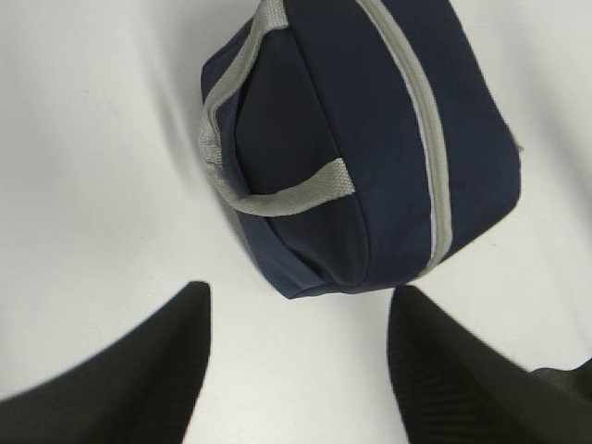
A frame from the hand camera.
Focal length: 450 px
<question>Estimate the camera's range to the lunch bag at (371, 138). Roughly is fine. Say it as you would aloud.</question>
<answer>twenty-five centimetres</answer>
<question>Looking at this photo, what's the depth of the spot at (511, 228)? Roughly is fine. Say it as you would aloud.</question>
<answer>fifty-two centimetres</answer>
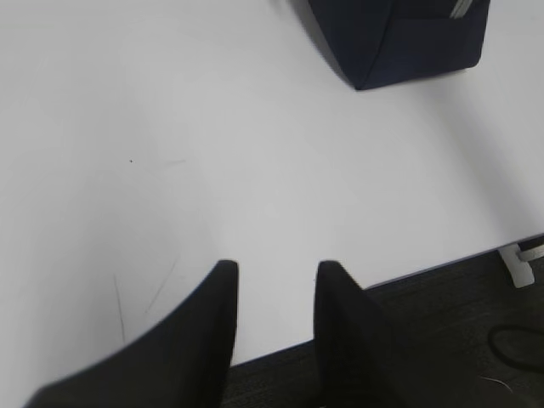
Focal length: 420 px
<question>Estimate the camera's range to the spot at (417, 259). Roughly is fine. Say it as you would aloud.</question>
<answer>thirty-four centimetres</answer>
<question>Looking at this photo, what's the depth of the bench at (171, 127)? Roughly is fine. Say it as you would aloud.</question>
<answer>thirty-nine centimetres</answer>
